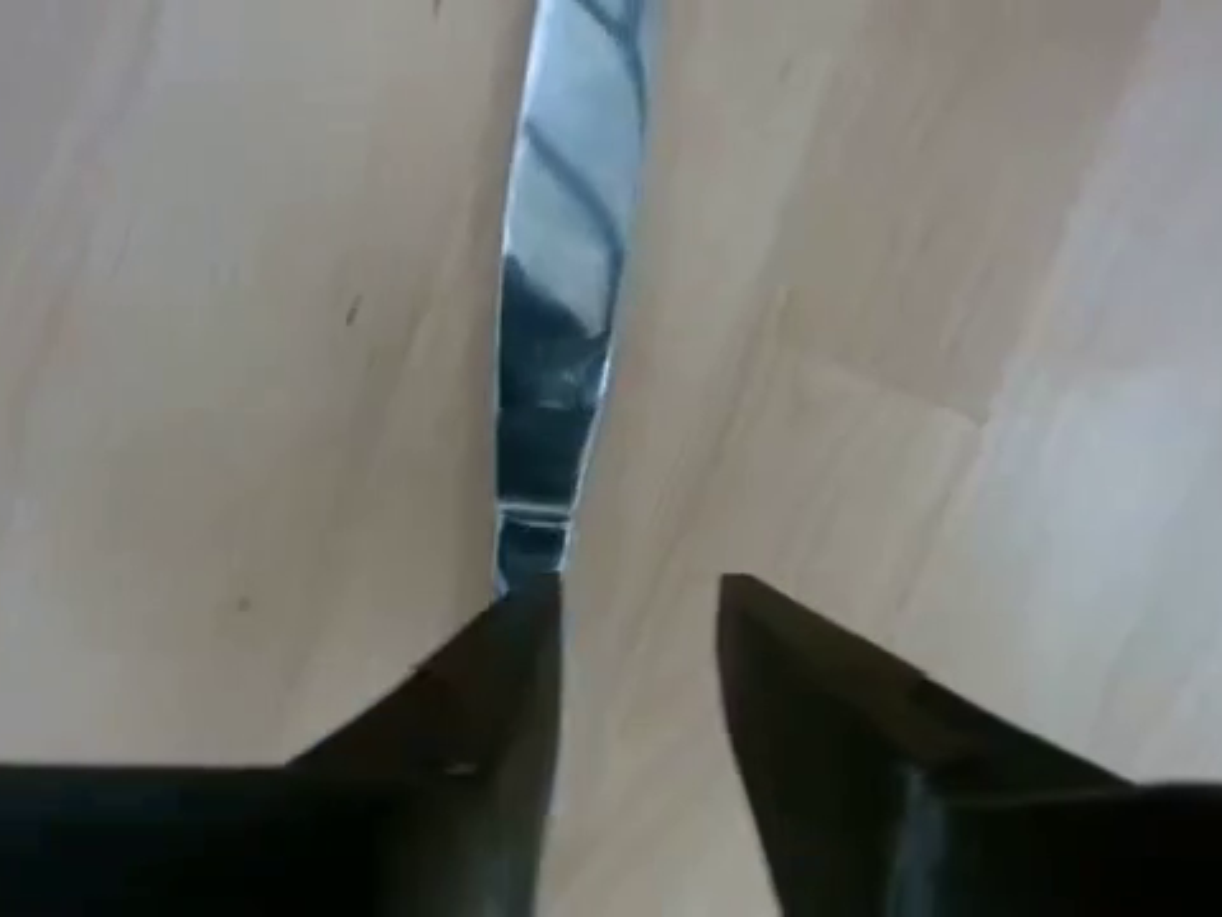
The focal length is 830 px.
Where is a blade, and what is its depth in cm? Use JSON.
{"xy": [584, 115], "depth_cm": 11.9}
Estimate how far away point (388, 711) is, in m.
0.068
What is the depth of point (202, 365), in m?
0.119
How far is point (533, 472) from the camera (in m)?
0.127
